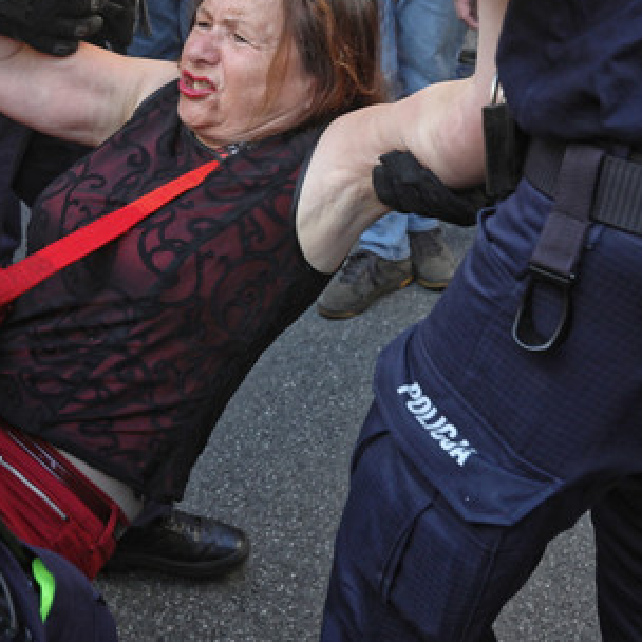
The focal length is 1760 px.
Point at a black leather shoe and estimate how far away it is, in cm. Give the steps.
Location: (182, 548)
Edges: (112, 554), (250, 545)
Apparent span = sqrt((250 - 112)^2 + (554 - 545)^2) = 138 px
Physical span ≈ 16.6 cm
Depth = focal length * physical span / apparent span = 1760 * 16.6 / 138 = 211.7 cm
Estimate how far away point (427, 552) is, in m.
1.41
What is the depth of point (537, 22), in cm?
139.2
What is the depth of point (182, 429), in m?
1.75
